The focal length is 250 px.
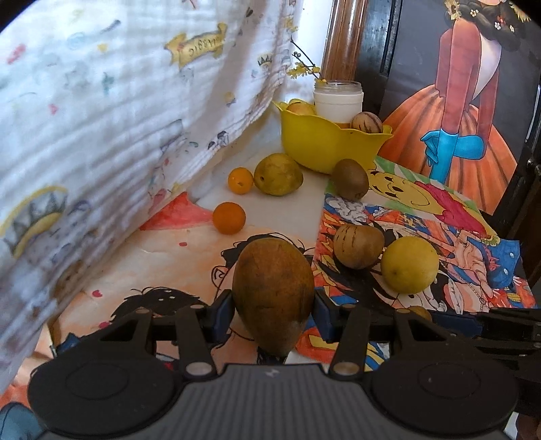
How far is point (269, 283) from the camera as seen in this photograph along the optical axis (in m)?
0.133

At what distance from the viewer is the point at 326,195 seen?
350 mm

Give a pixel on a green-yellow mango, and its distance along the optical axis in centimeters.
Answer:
[277,174], 29.5 centimeters

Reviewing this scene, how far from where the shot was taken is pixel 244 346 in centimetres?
15.5

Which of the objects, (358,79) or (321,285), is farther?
(358,79)

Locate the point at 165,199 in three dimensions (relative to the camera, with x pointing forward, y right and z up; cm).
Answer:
(19.5, -9.0, 3.0)

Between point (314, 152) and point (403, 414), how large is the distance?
366 mm

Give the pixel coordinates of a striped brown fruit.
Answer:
(358, 246)

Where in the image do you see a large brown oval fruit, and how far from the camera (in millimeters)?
[273, 294], 130 millimeters

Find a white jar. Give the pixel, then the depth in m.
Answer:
[338, 102], 0.330 m

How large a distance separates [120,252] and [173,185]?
73mm

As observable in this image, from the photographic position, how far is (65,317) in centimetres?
12.6

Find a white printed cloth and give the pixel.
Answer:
[101, 118]

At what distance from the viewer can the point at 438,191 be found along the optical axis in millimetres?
462

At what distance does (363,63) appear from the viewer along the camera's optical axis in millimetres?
576

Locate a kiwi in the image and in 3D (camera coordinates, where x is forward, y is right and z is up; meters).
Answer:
(350, 178), at (0.321, 0.104, 0.076)

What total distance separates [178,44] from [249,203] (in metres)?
0.207

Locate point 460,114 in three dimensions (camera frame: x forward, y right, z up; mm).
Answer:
(562, 595, 382)

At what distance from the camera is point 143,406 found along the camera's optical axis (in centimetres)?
4.2

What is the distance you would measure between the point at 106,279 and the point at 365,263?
219 mm

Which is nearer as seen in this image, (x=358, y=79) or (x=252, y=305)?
(x=252, y=305)

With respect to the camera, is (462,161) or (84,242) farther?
(462,161)

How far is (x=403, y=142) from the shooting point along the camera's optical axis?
68.0 centimetres
